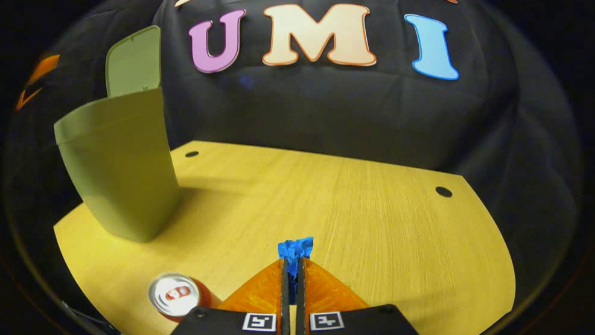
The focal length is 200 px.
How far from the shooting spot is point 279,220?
0.36 meters

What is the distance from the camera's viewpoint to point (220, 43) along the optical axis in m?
0.56

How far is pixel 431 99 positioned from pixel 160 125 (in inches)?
29.35

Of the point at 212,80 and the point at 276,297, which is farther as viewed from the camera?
the point at 212,80

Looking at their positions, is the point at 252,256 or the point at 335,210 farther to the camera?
the point at 335,210

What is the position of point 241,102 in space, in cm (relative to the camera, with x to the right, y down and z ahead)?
(-21.1, -28.0, 66.3)

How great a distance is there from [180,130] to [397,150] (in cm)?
95.4

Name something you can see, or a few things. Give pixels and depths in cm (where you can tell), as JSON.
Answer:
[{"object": "orange pop can", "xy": [175, 295]}, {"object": "bin", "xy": [119, 162]}, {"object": "blue crumpled paper", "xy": [294, 248], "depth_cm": 14.0}, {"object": "wooden desk", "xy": [330, 207], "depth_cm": 40.4}]

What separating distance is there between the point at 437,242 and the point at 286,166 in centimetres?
46.5

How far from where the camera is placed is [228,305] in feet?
0.23

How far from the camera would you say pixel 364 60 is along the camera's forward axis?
48.9 centimetres

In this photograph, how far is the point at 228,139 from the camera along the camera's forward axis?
29.93 inches

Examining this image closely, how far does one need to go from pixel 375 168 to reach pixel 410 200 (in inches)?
7.40

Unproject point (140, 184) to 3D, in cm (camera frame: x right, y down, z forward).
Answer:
(-28.6, 3.1, 26.1)

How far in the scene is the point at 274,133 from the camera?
0.69 metres

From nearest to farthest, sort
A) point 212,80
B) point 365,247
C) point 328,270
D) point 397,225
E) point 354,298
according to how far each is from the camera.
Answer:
point 354,298
point 328,270
point 365,247
point 397,225
point 212,80

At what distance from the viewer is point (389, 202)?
16.32 inches

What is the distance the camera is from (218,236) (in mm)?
314
